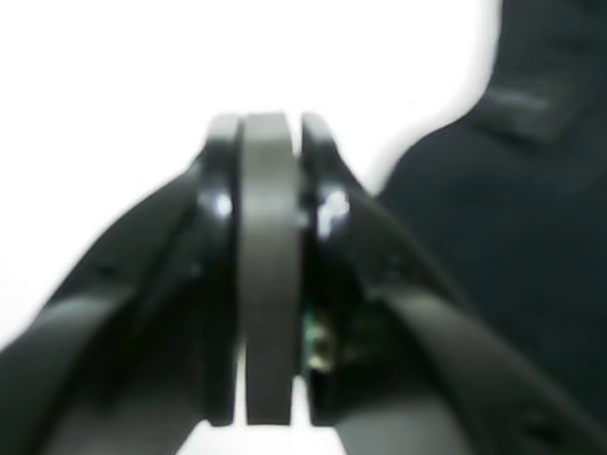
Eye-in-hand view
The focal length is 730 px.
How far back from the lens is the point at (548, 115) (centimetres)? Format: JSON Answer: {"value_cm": 24.9}
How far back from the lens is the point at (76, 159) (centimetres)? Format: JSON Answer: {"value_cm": 31.4}
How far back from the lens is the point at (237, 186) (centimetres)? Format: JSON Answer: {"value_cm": 9.8}
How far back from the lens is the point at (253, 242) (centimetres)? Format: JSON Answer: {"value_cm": 9.5}
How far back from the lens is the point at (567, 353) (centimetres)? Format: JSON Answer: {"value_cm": 22.6}
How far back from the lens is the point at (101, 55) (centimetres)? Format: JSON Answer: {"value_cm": 32.8}
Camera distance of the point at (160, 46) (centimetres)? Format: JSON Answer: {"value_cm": 31.6}
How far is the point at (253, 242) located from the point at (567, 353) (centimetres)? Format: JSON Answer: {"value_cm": 16.0}
